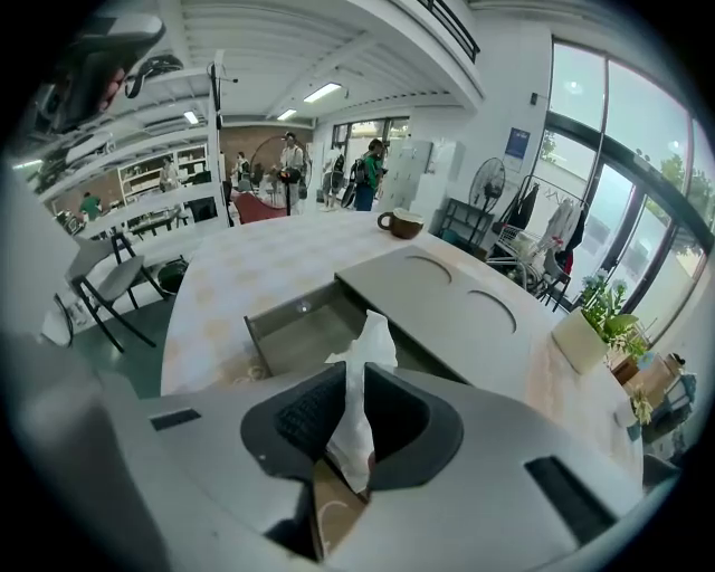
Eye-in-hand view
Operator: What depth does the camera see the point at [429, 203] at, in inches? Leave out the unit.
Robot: 98.8
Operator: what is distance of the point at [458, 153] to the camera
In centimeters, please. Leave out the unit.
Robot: 208.7
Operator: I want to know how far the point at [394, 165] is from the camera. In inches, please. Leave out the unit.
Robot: 110.2
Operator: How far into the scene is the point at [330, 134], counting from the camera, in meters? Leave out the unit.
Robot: 4.591
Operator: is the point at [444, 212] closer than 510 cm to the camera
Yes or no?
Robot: Yes
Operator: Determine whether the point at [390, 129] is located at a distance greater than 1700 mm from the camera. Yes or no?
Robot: Yes
